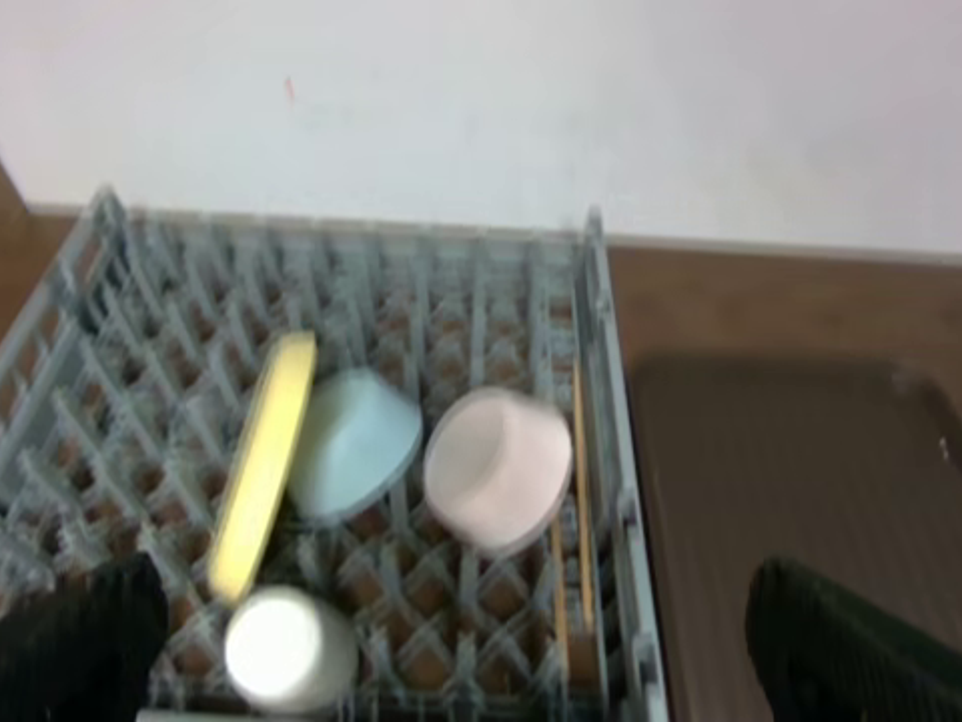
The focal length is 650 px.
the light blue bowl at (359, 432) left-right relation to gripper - Left.
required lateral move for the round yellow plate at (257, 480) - Left.
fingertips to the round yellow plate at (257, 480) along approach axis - 8.8in.
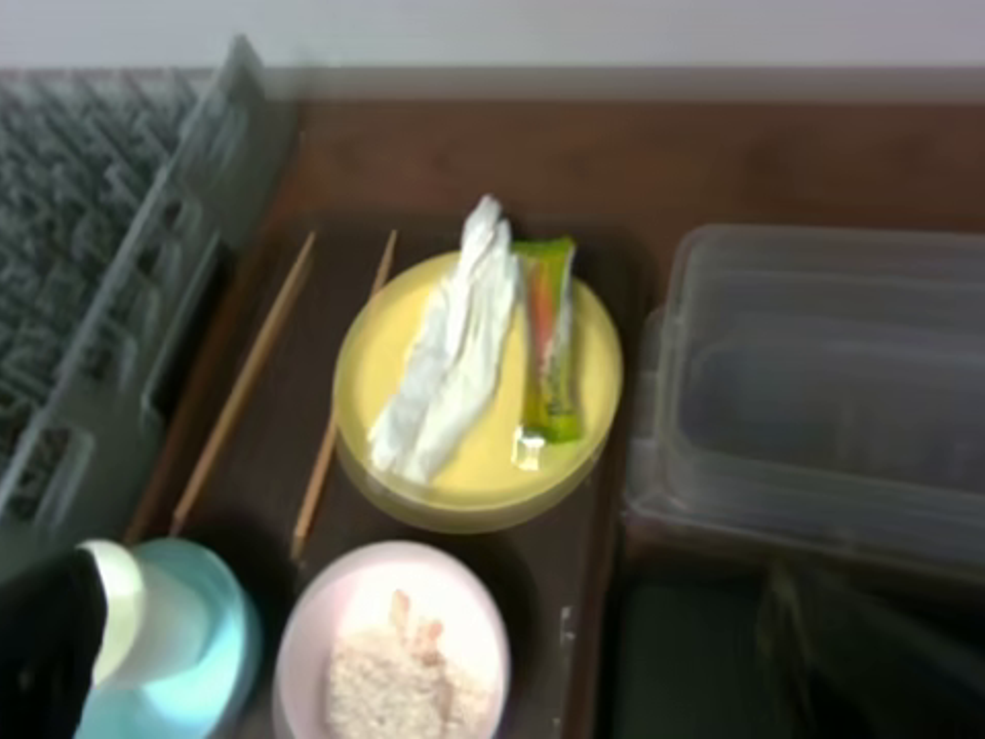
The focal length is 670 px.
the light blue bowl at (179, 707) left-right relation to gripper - Left.
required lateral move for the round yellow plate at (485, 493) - Right.
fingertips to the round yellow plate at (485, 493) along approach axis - 10.5in.
